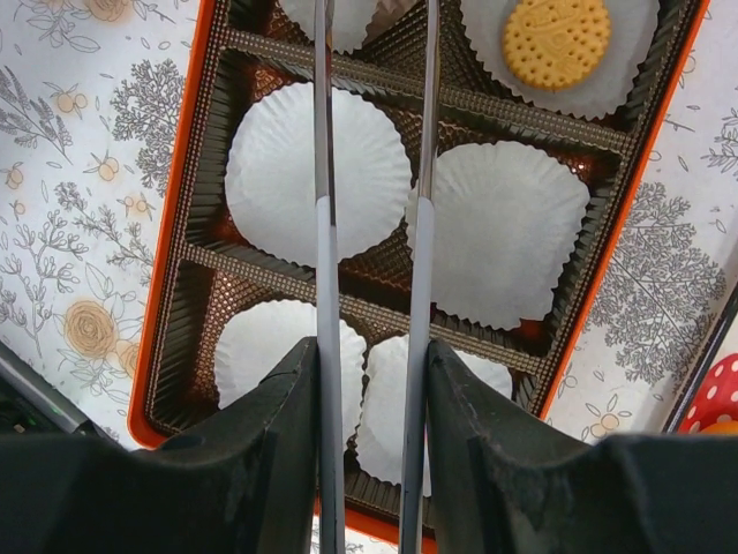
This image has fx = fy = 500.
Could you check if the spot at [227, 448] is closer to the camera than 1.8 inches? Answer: No.
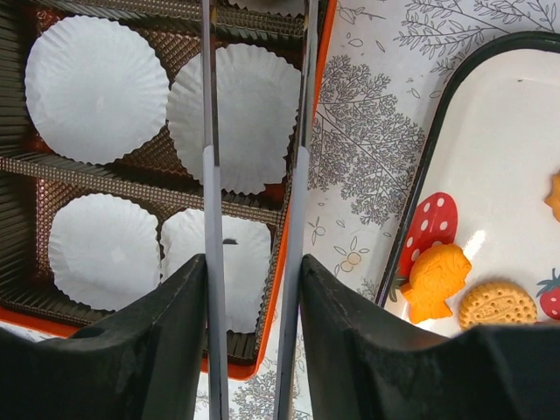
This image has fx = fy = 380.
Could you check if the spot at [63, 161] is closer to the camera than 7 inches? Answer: No.
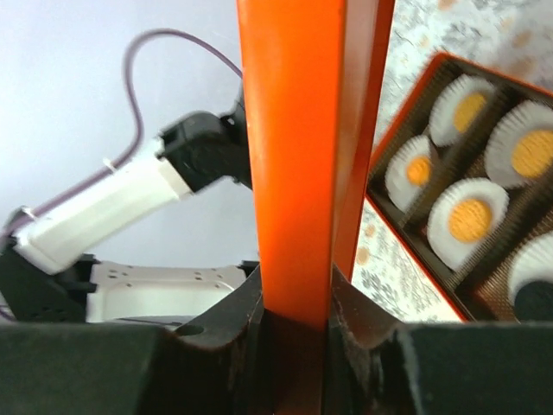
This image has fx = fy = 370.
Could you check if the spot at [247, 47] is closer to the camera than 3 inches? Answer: Yes.
